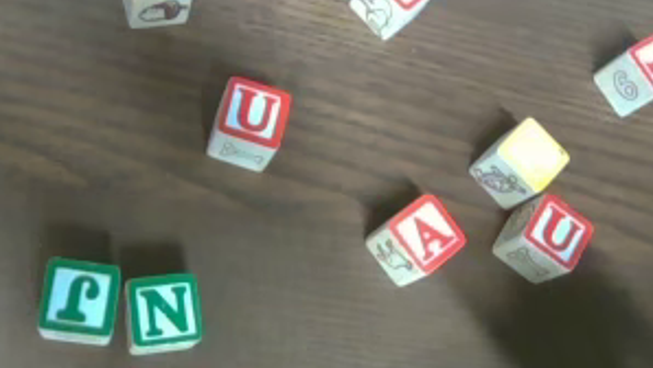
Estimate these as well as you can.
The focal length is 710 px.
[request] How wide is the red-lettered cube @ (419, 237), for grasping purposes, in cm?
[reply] Roughly 3.9 centimeters.
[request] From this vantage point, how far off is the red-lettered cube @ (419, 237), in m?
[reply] Roughly 0.331 meters.
